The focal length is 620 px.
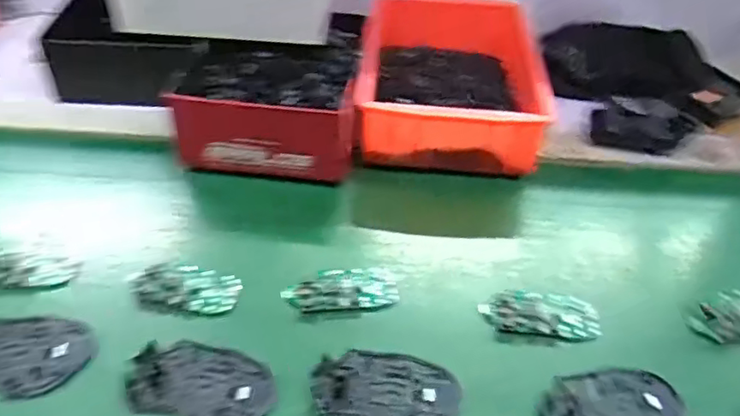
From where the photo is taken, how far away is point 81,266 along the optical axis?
0.583 meters

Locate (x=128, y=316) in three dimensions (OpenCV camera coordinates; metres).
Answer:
(-0.212, 0.095, 0.544)

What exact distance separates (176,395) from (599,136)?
1.943ft

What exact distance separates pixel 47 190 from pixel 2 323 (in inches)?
15.56

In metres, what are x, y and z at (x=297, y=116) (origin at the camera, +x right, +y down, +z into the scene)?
(-0.075, -0.095, 0.643)

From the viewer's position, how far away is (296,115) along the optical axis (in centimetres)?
64.2

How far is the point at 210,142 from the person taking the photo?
65.6cm

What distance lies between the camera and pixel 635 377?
1.717ft

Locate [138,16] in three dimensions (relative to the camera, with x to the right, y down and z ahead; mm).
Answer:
(-264, -218, 705)

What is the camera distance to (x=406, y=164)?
70.9 cm

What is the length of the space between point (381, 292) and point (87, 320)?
0.260 meters

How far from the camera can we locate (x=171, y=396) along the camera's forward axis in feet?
1.603

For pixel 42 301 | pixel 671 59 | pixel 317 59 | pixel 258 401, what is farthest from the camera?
pixel 671 59

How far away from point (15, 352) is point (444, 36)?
0.586m

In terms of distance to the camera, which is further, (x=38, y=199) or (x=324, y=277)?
(x=38, y=199)

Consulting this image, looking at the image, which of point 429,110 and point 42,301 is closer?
point 42,301

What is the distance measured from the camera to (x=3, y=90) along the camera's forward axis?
2.595 ft

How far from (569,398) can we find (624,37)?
1.864ft

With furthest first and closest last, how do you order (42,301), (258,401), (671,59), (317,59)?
(671,59), (317,59), (42,301), (258,401)

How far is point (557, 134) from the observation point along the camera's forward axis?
761 millimetres

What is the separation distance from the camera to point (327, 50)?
2.402 ft

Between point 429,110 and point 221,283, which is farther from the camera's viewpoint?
point 429,110

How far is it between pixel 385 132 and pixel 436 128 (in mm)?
55
